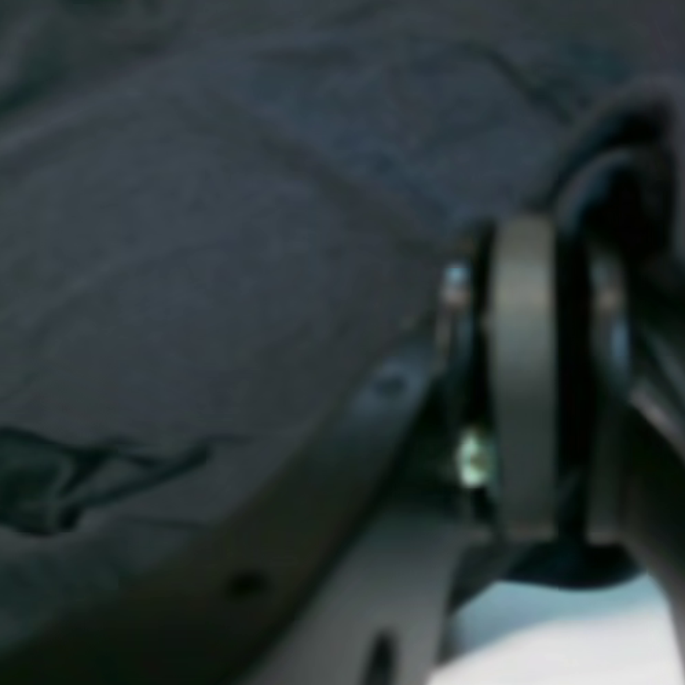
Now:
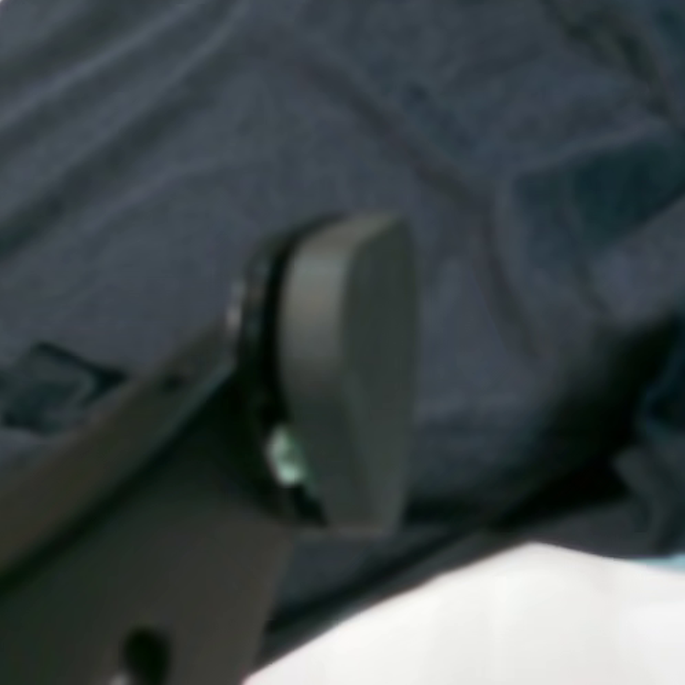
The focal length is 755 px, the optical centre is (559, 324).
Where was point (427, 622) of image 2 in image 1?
out of view
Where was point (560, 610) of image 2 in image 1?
out of view
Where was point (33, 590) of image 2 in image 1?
on the gripper
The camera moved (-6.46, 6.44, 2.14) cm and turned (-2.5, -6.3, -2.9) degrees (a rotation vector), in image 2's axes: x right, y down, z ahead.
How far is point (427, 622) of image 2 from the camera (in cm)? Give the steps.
In image 1: out of view, so can't triangulate
Depth by eye: about 17.9 cm
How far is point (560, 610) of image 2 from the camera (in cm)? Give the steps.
In image 1: out of view, so can't triangulate
Depth by eye: about 17.0 cm
